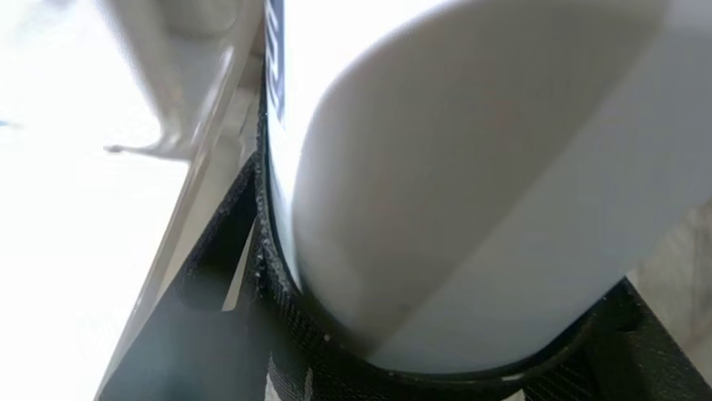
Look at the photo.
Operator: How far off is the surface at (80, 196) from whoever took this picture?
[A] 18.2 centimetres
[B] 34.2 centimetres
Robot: B
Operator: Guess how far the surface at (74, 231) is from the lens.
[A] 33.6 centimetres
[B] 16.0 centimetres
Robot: A
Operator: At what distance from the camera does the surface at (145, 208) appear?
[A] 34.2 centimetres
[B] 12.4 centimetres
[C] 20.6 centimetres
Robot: A
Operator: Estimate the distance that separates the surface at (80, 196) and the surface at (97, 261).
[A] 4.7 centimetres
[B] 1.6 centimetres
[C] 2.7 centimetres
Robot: A
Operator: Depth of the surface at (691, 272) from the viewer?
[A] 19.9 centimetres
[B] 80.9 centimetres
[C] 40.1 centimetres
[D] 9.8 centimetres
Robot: B
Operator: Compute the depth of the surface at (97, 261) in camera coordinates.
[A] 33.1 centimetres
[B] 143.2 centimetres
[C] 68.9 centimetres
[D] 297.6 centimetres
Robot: A
